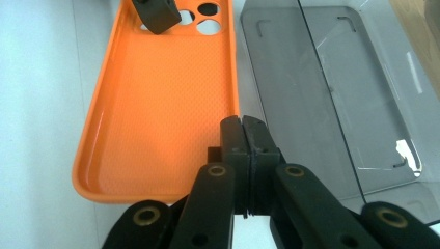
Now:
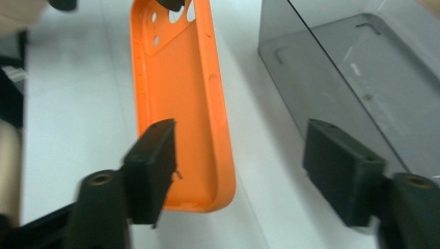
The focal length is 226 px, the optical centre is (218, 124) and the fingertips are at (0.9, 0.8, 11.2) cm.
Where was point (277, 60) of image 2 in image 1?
[257, 32]
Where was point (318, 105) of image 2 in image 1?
[288, 89]
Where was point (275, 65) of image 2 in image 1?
[254, 37]
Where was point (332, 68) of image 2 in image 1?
[306, 55]
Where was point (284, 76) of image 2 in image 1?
[261, 51]
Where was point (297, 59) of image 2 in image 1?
[279, 37]
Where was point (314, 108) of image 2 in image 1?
[284, 92]
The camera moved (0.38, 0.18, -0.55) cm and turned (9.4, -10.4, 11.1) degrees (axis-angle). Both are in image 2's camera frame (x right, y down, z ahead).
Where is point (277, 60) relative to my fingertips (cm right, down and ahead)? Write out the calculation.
Match in image 1: (257, 32)
Lens distortion: small
Without the rotation = (257, 32) rotated by (-9.4, 10.4, -11.1) degrees = (282, 60)
Shift in x = 282 − 277 = 5 px, too small to triangulate
Depth by eye ≈ 21.7 cm
Right of the camera = (x − centre x) × depth ÷ focal length = (277 − 218) × 21.7 ÷ 226 = 5.7 cm
Down from the camera = (y − centre y) × depth ÷ focal length = (60 − 124) × 21.7 ÷ 226 = -6.1 cm
Offset = (right, down, depth) − fingertips = (5.7, -6.1, 21.7) − (0.9, 0.8, 11.2) = (4.8, -6.9, 10.5) cm
Would closing now pinch that exact spot? no
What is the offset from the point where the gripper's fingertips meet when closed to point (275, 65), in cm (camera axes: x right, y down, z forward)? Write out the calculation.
Match in image 1: (254, 37)
Lens distortion: small
Without the rotation = (254, 37) rotated by (-9.4, 10.4, -11.1) degrees = (281, 66)
Shift in x = 281 − 275 = 6 px, too small to triangulate
Depth by eye ≈ 22.8 cm
Right of the camera = (x − centre x) × depth ÷ focal length = (275 − 218) × 22.8 ÷ 226 = 5.8 cm
Down from the camera = (y − centre y) × depth ÷ focal length = (65 − 124) × 22.8 ÷ 226 = -6.0 cm
Offset = (right, down, depth) − fingertips = (5.8, -6.0, 22.8) − (0.9, 0.8, 11.2) = (4.9, -6.8, 11.6) cm
Would closing now pinch that exact spot? no
